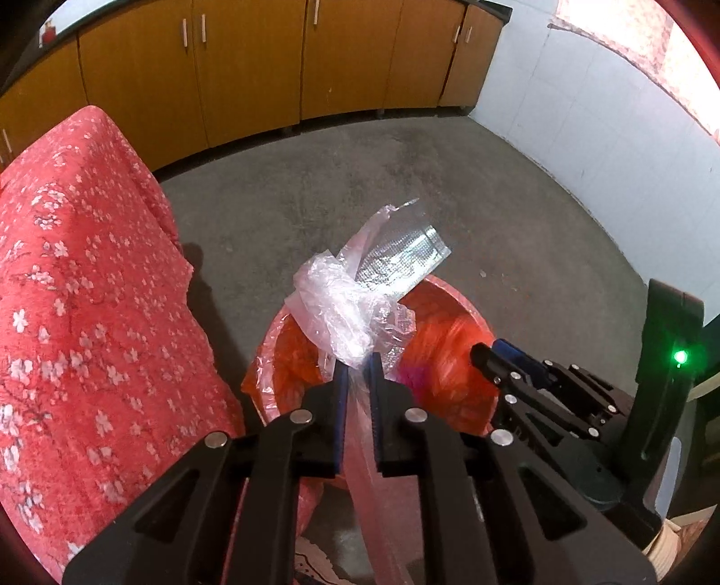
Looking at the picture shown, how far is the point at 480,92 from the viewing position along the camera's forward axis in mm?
1267

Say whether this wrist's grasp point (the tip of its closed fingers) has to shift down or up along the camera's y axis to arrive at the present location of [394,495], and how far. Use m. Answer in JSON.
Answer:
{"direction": "down", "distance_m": 0.061}

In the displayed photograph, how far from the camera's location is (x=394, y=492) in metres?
0.105

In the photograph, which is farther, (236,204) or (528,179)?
(528,179)

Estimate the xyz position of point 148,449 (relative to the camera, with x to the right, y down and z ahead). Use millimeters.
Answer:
(-106, 79, 91)

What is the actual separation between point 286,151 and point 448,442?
108.8 cm

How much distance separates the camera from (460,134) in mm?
1232

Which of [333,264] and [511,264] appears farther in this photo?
[511,264]

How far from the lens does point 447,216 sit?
84.5cm

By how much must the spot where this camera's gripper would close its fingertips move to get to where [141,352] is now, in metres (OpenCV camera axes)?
(-0.149, 0.007, 0.013)

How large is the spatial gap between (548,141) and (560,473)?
5.494ft

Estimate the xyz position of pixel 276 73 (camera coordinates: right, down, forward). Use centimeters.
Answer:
(-29.5, -77.2, 71.9)

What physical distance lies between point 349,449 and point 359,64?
1231 millimetres

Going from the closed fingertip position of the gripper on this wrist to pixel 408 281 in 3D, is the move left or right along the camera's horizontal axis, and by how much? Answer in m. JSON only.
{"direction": "right", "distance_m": 0.028}

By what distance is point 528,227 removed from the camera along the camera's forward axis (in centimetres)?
89.1

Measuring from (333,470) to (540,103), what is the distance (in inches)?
68.36

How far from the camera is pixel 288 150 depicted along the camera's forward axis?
36.95 inches

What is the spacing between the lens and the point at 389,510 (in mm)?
99

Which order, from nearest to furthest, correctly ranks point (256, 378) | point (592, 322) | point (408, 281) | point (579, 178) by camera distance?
1. point (408, 281)
2. point (256, 378)
3. point (592, 322)
4. point (579, 178)

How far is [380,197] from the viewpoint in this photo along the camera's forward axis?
849mm

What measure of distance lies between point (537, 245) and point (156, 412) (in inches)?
42.44

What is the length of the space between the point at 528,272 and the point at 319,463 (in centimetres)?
89.8

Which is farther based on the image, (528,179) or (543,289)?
(528,179)

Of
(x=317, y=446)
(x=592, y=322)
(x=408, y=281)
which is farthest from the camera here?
(x=592, y=322)

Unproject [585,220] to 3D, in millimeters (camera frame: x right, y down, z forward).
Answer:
(1161, -367, 1042)

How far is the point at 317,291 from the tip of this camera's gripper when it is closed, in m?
0.041

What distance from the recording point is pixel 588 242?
3.091 feet
